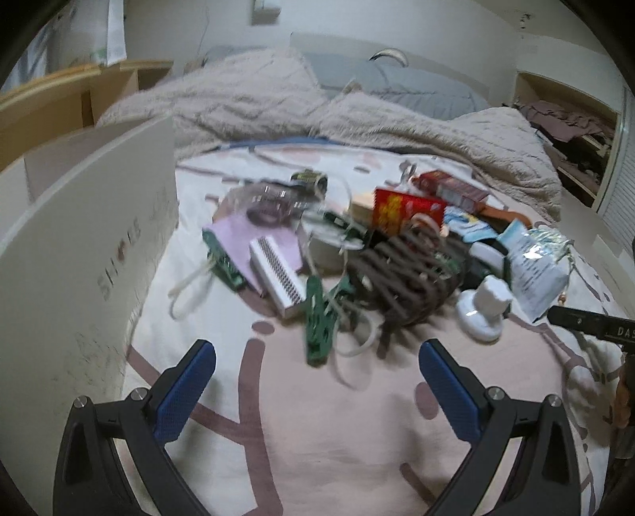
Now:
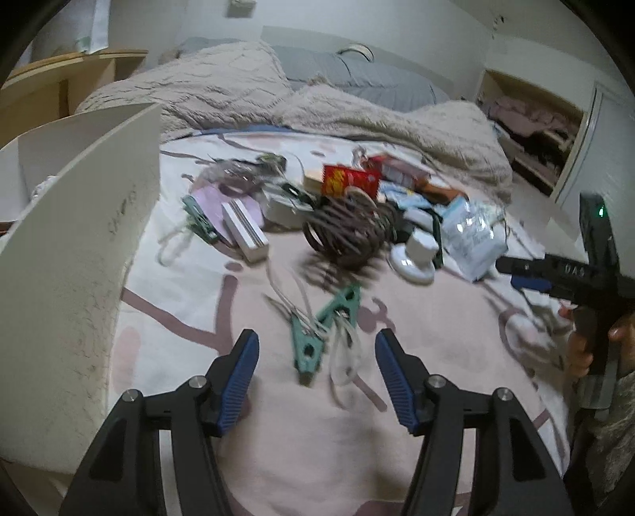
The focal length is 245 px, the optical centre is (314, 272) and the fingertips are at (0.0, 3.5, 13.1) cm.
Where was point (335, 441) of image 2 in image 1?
out of view
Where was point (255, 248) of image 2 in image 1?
[291, 305]
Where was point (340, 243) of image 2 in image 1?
[398, 293]
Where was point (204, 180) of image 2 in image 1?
[229, 207]
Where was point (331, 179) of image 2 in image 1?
[385, 206]
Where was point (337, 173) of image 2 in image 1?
[393, 199]
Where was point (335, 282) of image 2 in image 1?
[390, 346]
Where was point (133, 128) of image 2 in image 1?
[134, 144]
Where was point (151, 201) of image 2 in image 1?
[166, 231]
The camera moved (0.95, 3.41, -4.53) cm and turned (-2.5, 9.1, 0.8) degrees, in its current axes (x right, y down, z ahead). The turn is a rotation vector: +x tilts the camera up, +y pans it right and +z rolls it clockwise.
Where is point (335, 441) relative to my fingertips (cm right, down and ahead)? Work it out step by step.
In image 1: out of view, so can't triangulate
Depth ≈ 11.4 cm
Right of the camera ≈ 1.2 cm
Down from the camera ≈ 9.6 cm
From the fingertips = (right, down, depth) − fingertips = (1.2, 9.6, 11.4) − (0.0, 3.5, 13.1) = (1.2, 6.1, -1.7) cm
Is that point where the fingertips would close? no
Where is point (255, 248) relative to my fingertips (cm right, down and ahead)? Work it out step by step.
In image 1: (291, 305)
Lens distortion: small
Without the rotation = (291, 305) rotated by (2.5, -9.1, -0.8) degrees = (251, 296)
Shift in y = 296 − 248 = 48 px
Pixels from centre = 296 − 272 = 24 px
Depth = (focal length × move down − pixels from centre × move ahead) ÷ shift = (245 × 3.41 − 24 × (-4.53)) ÷ 48 = (835.45 − (-108.72)) ÷ 48 = 944.17 ÷ 48 = 19.7 cm
Right of the camera ≈ -4.9 cm
Down from the camera ≈ -2.0 cm
From the fingertips = (right, down, depth) − fingertips = (-4.9, -2.0, 19.7) − (0.0, 3.5, 13.1) = (-4.9, -5.5, 6.6) cm
Is that point where the fingertips would close? no
